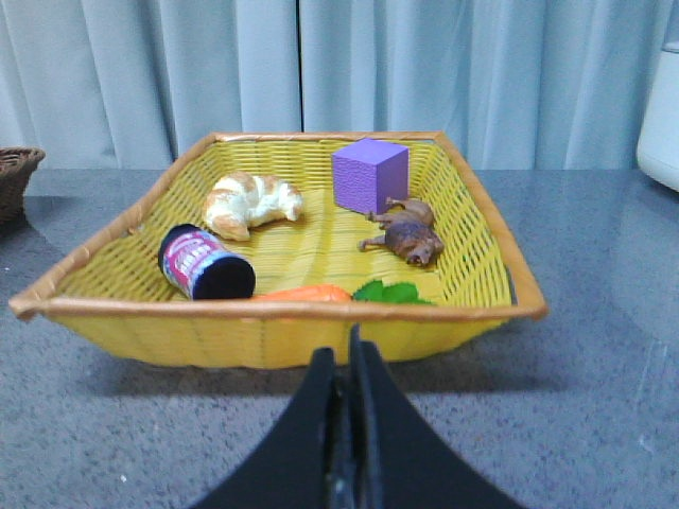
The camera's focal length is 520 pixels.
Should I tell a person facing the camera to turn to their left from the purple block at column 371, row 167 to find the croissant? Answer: No
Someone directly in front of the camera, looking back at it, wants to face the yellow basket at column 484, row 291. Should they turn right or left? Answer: Left
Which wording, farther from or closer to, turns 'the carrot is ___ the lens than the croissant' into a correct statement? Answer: Closer to
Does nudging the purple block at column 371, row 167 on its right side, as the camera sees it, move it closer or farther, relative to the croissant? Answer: Closer
